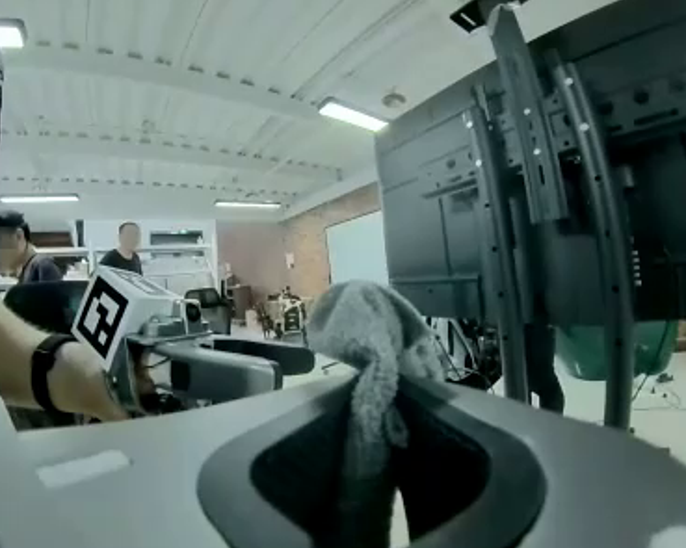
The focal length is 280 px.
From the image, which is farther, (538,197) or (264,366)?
(538,197)

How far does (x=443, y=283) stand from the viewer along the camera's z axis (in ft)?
2.544

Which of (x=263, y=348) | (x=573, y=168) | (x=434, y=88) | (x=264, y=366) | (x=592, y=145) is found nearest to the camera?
(x=264, y=366)

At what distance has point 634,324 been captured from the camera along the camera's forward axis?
0.322m

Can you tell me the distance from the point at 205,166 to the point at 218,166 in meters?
0.175

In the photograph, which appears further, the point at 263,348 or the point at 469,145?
the point at 469,145

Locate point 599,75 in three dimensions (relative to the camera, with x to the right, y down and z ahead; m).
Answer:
(0.530, -0.406, 0.351)

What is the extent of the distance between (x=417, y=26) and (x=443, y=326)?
2.146 m

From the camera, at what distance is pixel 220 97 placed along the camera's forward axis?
207.9 centimetres

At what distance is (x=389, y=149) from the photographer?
0.942 meters

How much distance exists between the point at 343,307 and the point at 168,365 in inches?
5.91

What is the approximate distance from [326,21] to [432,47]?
90.3 cm

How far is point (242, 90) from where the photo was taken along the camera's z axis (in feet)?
7.142

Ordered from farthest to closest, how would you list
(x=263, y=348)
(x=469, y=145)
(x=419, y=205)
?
(x=419, y=205)
(x=469, y=145)
(x=263, y=348)

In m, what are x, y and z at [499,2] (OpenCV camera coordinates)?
(0.349, -0.629, 0.410)

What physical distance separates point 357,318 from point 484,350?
5.310 ft

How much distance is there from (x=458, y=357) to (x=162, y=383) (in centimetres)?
158.8

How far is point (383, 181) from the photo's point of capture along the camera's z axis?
0.983 m

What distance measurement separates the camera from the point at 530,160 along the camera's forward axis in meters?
0.457

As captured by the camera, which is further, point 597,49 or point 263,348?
point 597,49

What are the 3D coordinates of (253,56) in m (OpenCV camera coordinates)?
(-0.774, -1.703, 1.840)

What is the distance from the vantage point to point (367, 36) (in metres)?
1.686

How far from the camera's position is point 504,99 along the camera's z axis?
551mm
